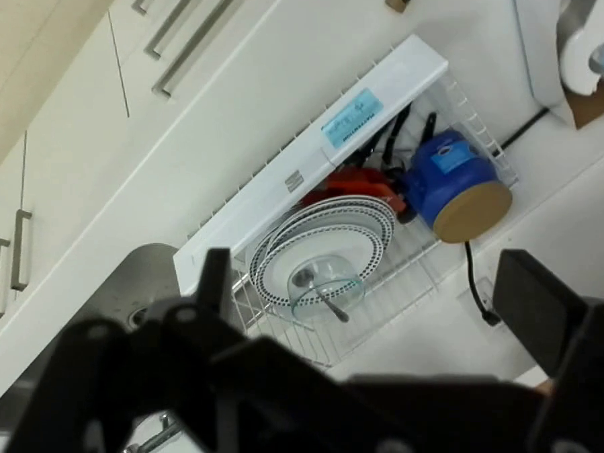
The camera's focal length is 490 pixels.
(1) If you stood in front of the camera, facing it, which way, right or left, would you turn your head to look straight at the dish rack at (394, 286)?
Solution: left
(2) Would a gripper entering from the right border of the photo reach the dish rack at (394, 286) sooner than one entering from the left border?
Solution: yes
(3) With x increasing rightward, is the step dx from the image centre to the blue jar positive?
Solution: yes
